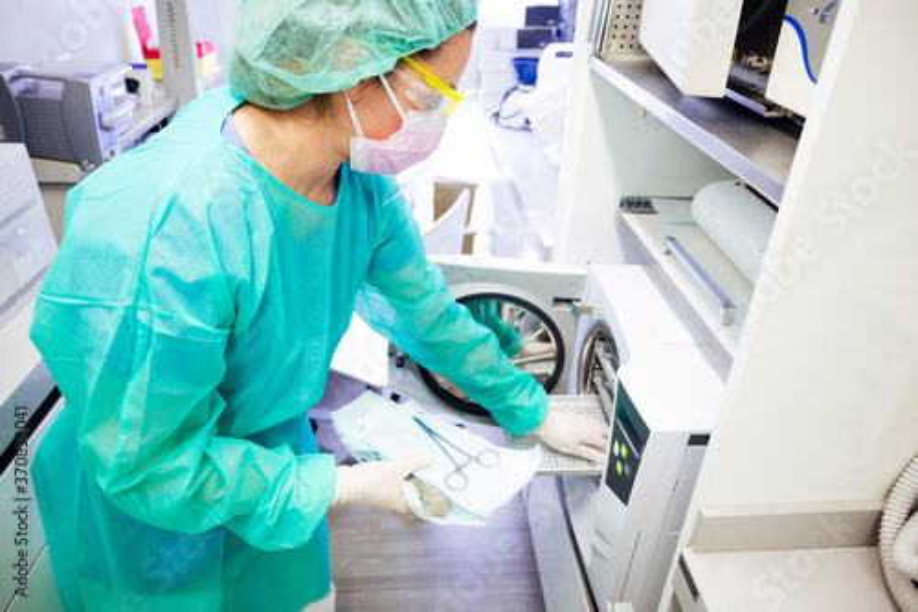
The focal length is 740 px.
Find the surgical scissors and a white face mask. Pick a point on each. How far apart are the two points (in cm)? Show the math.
Surgical scissors: at (459, 473), depth ≈ 98.2 cm
White face mask: at (399, 142), depth ≈ 84.2 cm
Offset in the image plane ≈ 41.6 cm
Depth offset = 98.2 − 84.2 = 14.0 cm
Total distance = √(offset in the image plane² + depth offset²) = √(41.6² + 14.0²) = 43.9 cm
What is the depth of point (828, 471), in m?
0.872
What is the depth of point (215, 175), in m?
0.763
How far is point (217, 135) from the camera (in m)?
0.786
